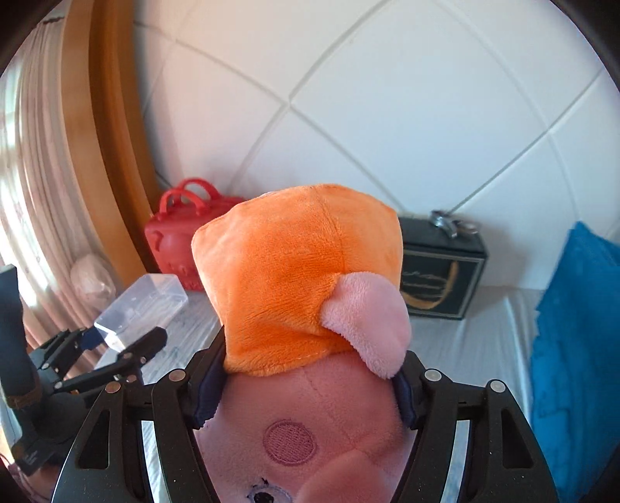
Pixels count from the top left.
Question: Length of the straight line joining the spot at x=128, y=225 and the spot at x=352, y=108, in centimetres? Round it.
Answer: 72 cm.

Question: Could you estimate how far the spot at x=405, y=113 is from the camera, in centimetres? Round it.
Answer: 37 cm.

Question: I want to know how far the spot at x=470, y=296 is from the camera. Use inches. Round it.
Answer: 15 in.

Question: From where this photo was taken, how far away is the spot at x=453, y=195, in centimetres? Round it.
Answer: 44 cm.

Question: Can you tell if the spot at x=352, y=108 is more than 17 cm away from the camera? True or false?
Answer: True.

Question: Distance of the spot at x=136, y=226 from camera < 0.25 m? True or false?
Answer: False.

